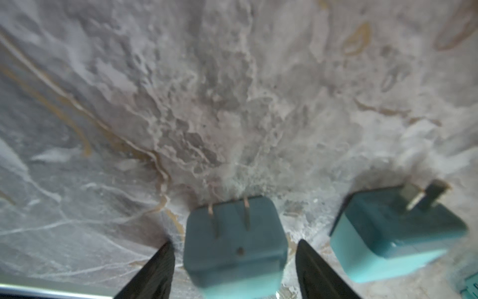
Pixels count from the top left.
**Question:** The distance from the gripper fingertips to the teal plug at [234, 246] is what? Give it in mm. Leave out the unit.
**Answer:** 29

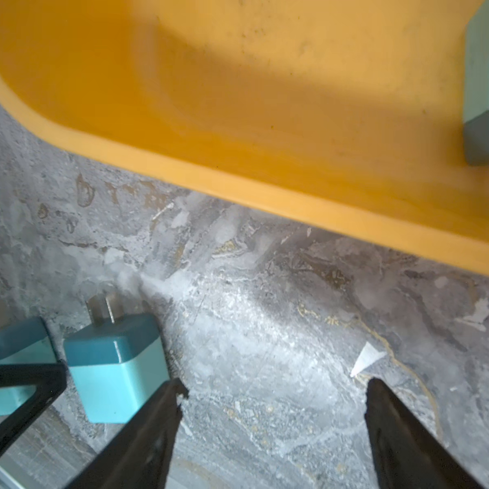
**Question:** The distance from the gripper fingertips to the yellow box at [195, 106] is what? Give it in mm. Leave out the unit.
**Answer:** 119

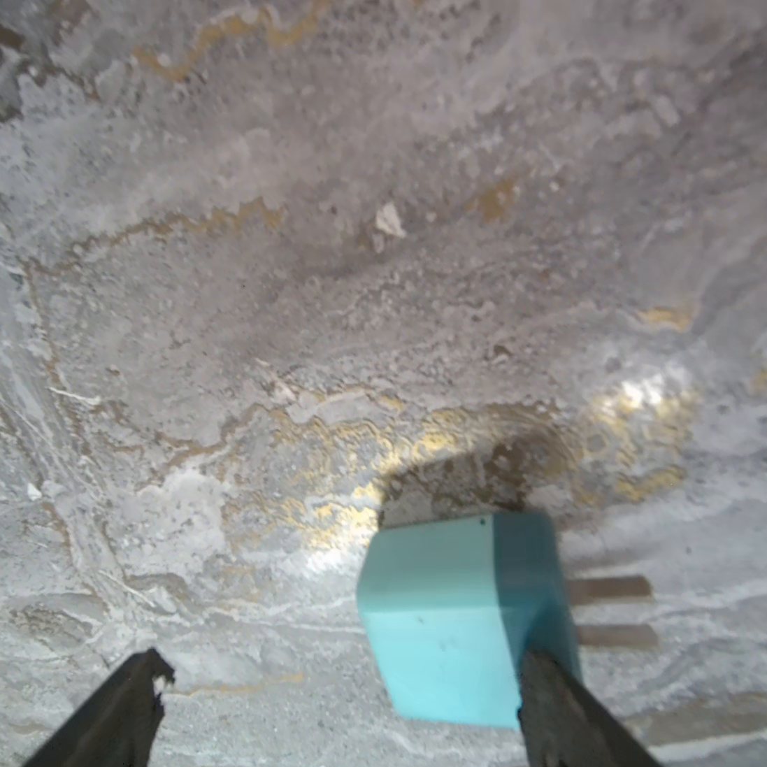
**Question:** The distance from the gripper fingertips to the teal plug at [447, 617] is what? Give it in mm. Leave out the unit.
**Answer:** 24

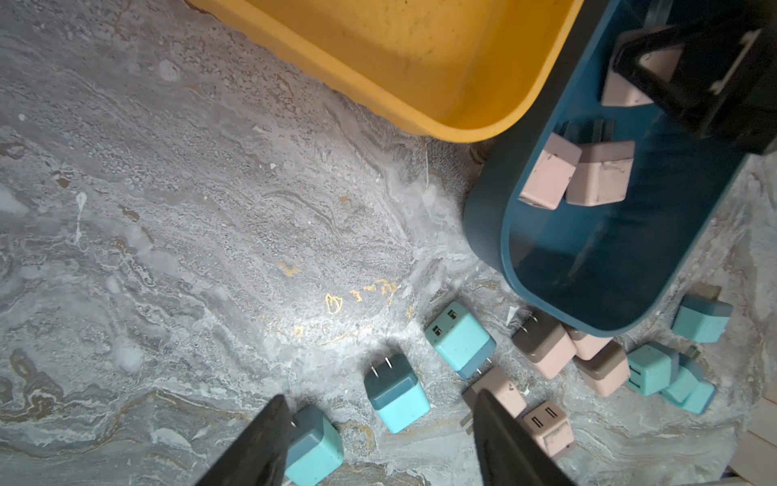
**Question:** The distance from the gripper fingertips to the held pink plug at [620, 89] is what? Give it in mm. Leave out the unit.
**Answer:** 264

